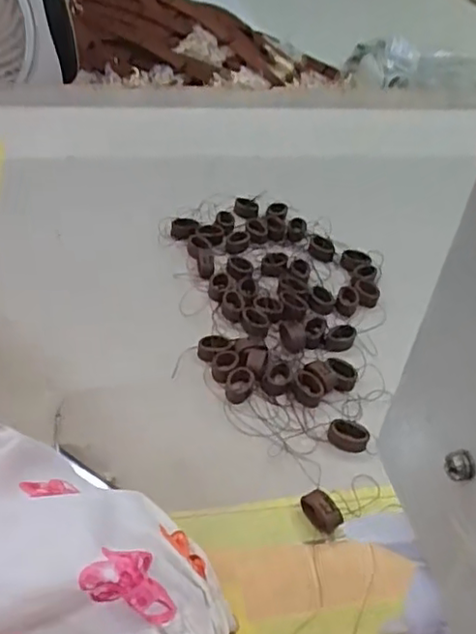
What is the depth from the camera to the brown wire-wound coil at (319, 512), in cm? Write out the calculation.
Edges: (306, 493), (334, 532)
Real span across the view ~ 2.3 cm
Span in pixels = sqrt((334 - 306)**2 + (532 - 493)**2) = 48 px
Focal length ~ 650 px
Distance from the camera = focal length * real span / span in pixels = 650 * 2.3 / 48 = 31.1 cm
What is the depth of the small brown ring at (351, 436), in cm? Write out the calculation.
Edges: (326, 435), (370, 435)
Real span across the view ~ 2.3 cm
Span in pixels = 370 - 326 = 44 px
Distance from the camera = focal length * real span / span in pixels = 650 * 2.3 / 44 = 34.0 cm
